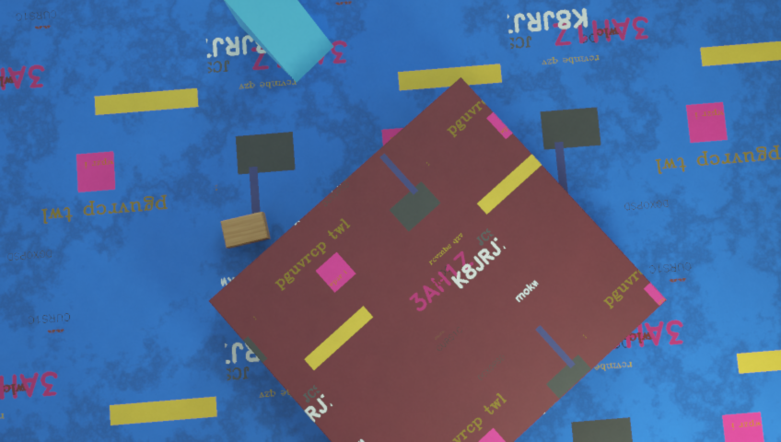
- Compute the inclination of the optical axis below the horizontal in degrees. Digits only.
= 86
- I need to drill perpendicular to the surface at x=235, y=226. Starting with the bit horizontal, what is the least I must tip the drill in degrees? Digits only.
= 90
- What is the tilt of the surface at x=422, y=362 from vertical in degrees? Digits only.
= 90
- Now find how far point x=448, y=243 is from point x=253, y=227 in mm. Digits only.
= 161
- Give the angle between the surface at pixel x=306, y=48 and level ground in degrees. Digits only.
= 42
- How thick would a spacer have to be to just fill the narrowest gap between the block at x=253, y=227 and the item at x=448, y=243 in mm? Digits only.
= 12
